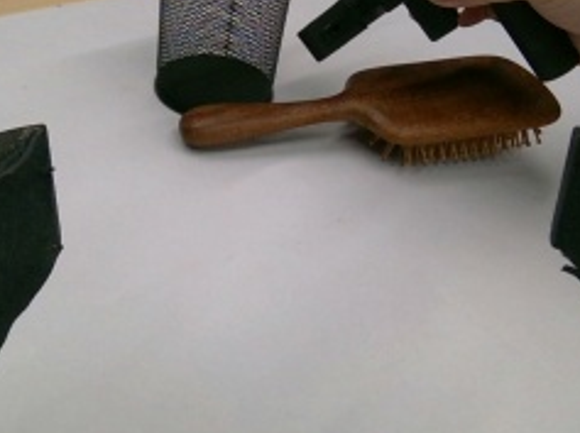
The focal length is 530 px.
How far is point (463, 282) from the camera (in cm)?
26.8
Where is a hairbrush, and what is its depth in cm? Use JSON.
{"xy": [414, 103], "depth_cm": 33.0}
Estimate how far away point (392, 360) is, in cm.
22.5
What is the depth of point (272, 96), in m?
0.375
